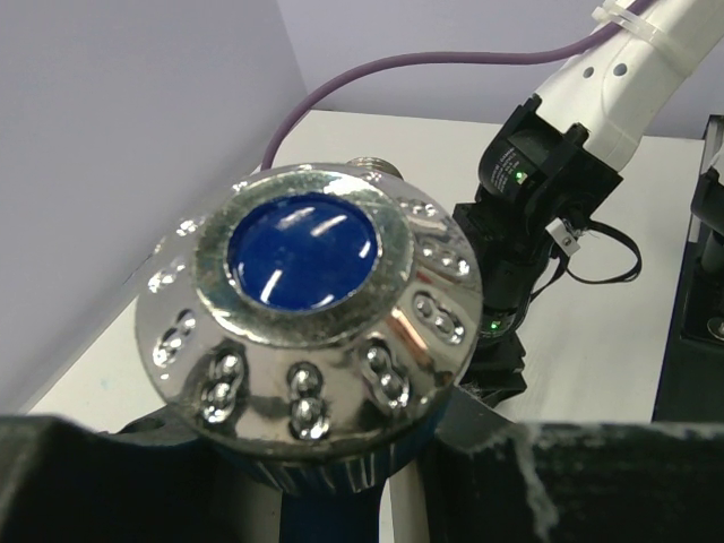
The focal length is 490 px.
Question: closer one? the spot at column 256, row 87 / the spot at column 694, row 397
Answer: The spot at column 694, row 397.

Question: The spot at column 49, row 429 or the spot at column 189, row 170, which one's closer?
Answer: I'd say the spot at column 49, row 429.

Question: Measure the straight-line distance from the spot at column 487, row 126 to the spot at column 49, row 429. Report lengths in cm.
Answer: approx 88 centimetres

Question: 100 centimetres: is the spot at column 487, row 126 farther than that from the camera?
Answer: No.

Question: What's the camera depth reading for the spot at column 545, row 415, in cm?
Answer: 49 centimetres or so.

